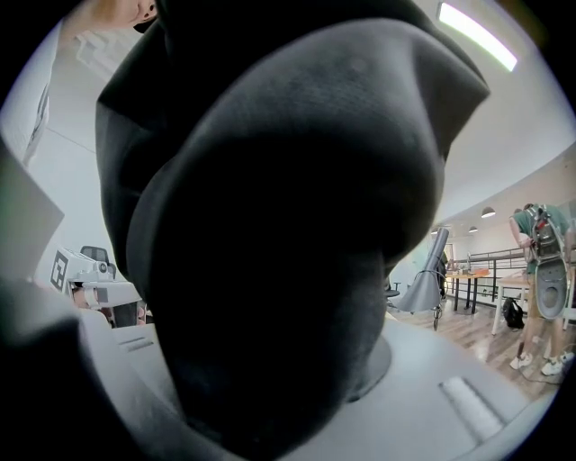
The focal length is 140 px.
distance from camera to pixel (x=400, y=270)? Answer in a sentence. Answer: In camera coordinates, pixel (x=400, y=270) has a depth of 3.15 m.
